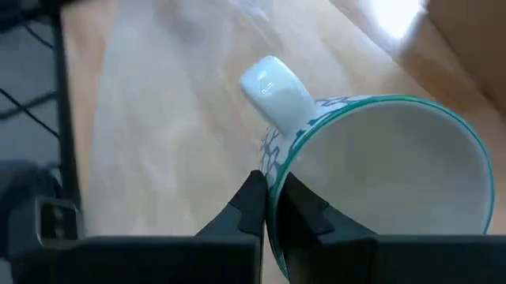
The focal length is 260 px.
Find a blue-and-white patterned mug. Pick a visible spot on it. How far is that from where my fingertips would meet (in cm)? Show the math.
Where the fingertips would meet: pixel (278, 186), depth: about 10.9 cm
Blue-and-white patterned mug: pixel (383, 152), depth: about 11.8 cm
Ahead = object depth - fingertip depth = 11.8 - 10.9 = 0.9 cm
Right of the fingertips: about 5.0 cm
Down from the fingertips: about -1.4 cm
Straight-line distance = sqrt(ahead^2 + right^2 + down^2) = sqrt(0.9^2 + 5.0^2 + (-1.4)^2) = 5.3 cm
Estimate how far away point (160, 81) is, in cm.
31.3
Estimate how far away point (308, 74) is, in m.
0.290
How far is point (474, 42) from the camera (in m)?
0.278
